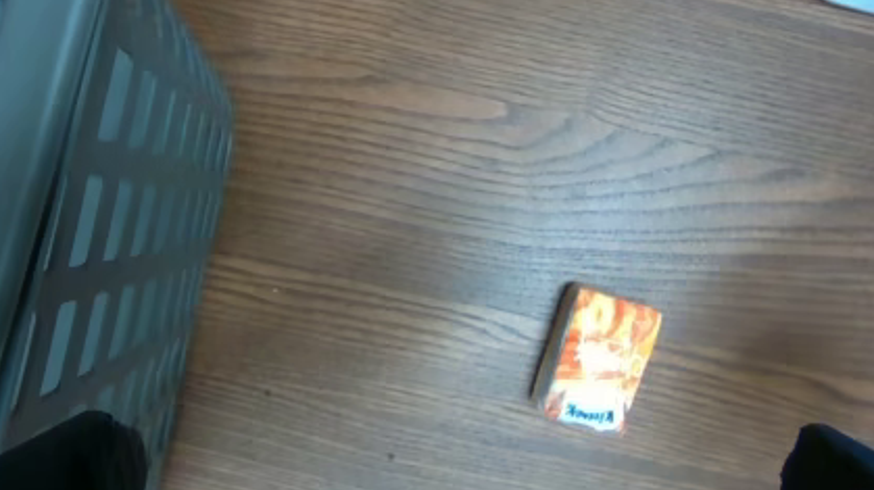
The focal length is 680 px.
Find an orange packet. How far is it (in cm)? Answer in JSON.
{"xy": [603, 334], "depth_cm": 37.7}
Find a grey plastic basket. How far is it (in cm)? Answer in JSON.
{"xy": [9, 107], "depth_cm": 11.5}
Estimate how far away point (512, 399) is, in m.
0.41
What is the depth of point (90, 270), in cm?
19.6
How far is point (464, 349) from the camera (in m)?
0.40
